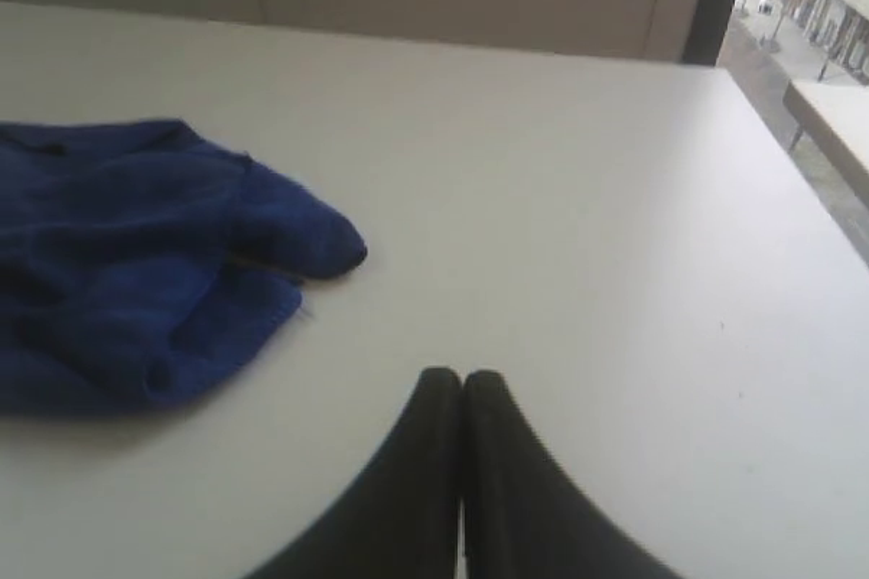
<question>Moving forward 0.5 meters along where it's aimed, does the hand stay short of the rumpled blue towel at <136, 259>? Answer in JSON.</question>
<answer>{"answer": false}</answer>
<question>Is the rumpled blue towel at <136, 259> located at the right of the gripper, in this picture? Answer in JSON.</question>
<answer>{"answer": false}</answer>
